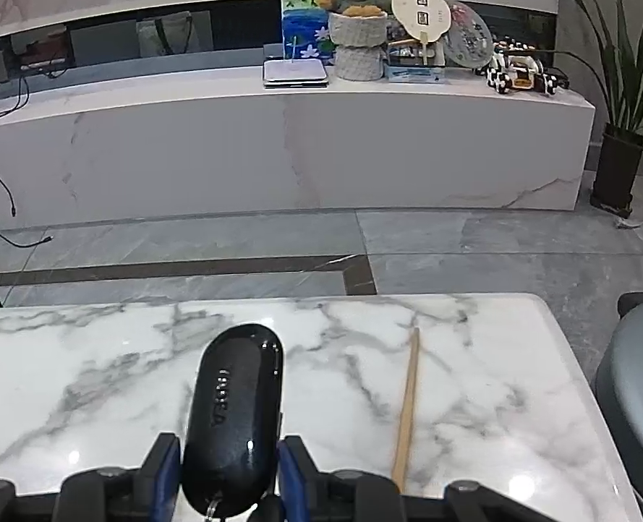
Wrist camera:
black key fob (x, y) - (233, 416)
